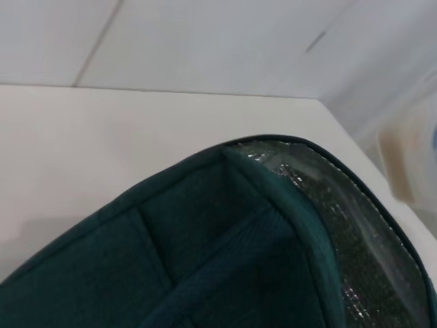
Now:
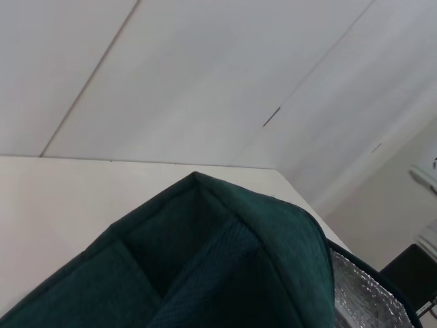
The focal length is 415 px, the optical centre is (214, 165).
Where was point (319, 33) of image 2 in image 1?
out of view
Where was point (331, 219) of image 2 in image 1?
[376, 151]
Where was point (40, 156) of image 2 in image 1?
[73, 85]
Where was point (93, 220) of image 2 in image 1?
[126, 150]
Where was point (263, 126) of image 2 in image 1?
[304, 53]
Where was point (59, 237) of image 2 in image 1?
[92, 166]
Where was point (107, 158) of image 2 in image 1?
[140, 87]
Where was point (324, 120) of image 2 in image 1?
[374, 46]
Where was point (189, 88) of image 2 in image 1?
[223, 12]
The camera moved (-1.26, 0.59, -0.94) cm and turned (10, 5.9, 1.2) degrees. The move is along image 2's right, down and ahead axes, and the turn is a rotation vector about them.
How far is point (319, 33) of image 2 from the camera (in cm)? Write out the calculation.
Match in image 1: out of view, so can't triangulate
Estimated depth ≈ 60.1 cm
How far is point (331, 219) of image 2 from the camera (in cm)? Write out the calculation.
Match in image 1: (376, 151)
Lens distortion: small
With the camera's turn undone = (376, 151) rotated by (-10, -5.9, -1.2) degrees = (330, 220)
Shift in x = 330 - 331 = -1 px, too small to triangulate
Estimated depth ≈ 180.2 cm
